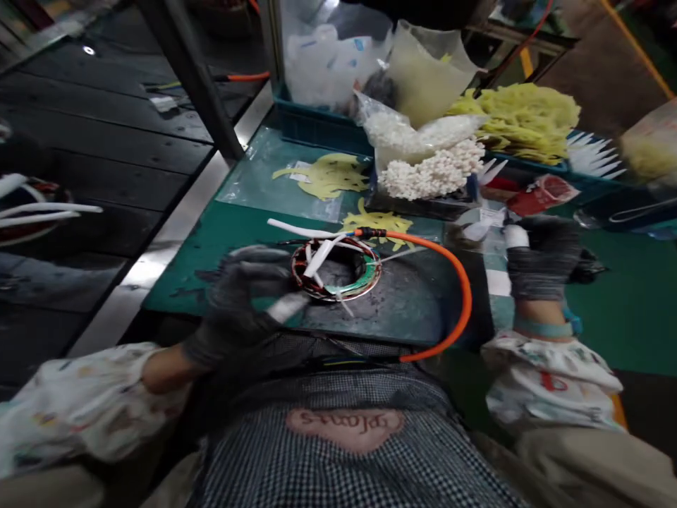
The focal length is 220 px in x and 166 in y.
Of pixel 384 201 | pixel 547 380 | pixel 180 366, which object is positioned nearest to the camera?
pixel 180 366

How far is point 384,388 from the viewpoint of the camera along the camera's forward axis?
13.27 inches

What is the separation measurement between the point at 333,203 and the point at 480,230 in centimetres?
26.8

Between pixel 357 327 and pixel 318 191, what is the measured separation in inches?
12.35

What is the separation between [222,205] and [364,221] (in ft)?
0.78

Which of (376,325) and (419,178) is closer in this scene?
(419,178)

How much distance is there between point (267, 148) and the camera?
43.9cm

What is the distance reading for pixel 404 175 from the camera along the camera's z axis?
0.29 metres

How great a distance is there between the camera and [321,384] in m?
0.34

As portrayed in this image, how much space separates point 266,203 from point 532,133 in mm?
469

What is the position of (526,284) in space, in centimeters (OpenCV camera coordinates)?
(22.2, 4.8, 24.9)

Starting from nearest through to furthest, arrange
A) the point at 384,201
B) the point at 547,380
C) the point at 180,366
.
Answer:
the point at 180,366 < the point at 547,380 < the point at 384,201

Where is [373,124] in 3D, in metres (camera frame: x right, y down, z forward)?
(0.045, -0.220, 0.283)

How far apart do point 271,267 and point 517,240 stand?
0.30m

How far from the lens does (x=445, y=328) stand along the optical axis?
339mm

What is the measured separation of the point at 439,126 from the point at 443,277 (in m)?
0.29

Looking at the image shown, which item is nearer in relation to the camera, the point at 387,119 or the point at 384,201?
the point at 387,119

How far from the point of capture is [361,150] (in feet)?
1.47

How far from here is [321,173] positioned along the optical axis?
1.399 feet

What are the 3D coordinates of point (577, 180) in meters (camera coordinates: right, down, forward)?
(0.484, -0.198, 0.426)

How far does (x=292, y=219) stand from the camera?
0.39 meters

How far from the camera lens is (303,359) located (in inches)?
16.67
